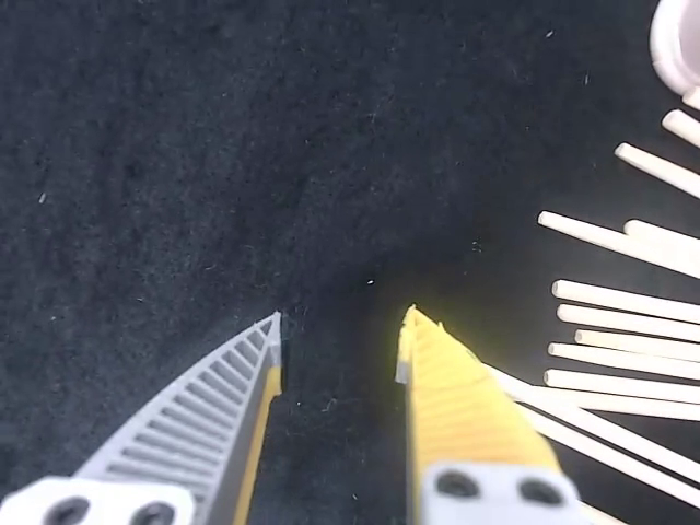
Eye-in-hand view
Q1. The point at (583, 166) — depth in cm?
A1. ~15.3 cm

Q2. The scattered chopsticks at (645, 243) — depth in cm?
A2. ~15.4 cm

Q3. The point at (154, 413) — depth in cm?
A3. ~9.3 cm

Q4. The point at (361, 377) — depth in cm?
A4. ~15.7 cm

